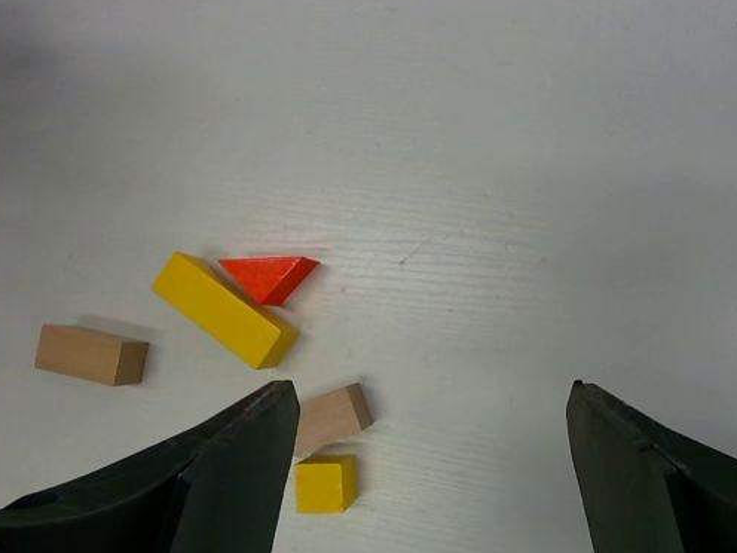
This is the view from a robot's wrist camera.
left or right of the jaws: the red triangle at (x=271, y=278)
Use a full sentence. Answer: For alignment with the red triangle at (x=271, y=278), the direction of travel is left.
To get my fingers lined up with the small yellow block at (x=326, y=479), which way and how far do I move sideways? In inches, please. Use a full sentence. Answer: The left-right offset of the small yellow block at (x=326, y=479) with respect to the end effector is 2.0 inches to the left.
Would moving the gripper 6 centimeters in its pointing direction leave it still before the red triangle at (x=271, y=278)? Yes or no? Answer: Yes
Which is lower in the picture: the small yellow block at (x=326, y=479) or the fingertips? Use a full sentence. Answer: In the picture, the small yellow block at (x=326, y=479) appears lower than the fingertips.
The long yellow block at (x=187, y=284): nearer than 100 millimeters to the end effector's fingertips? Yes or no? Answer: No
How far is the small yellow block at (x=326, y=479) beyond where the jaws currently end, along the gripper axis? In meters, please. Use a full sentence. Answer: Depth-wise, along the approach, the small yellow block at (x=326, y=479) lies in front of the fingers by 0.047 meters.
